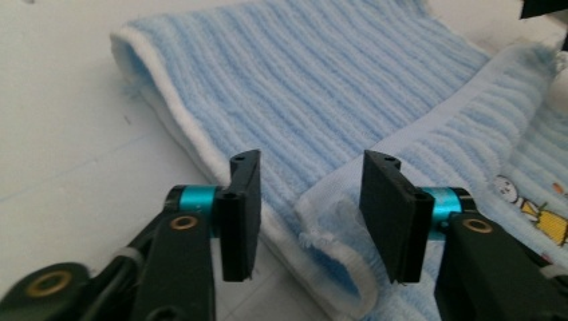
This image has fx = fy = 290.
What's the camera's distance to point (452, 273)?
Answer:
6.5 cm
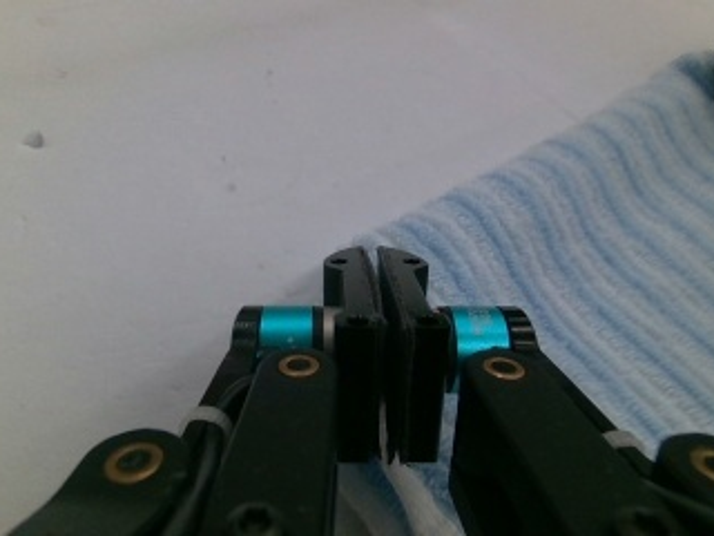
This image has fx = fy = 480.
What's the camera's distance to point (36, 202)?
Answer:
12.3 cm
